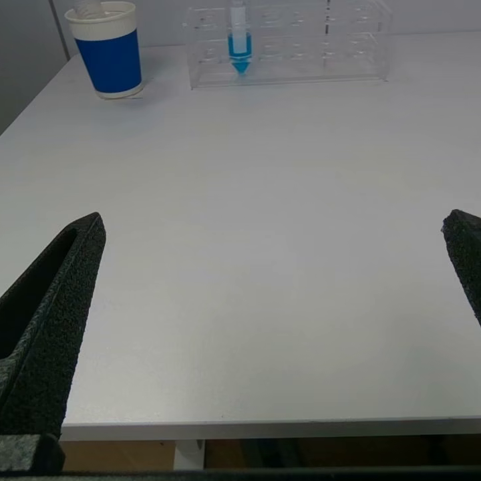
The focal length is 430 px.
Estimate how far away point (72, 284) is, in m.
0.10
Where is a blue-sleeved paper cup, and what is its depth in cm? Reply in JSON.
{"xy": [105, 35], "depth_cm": 46.4}
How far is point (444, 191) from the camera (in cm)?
34.7
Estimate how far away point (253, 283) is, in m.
0.28
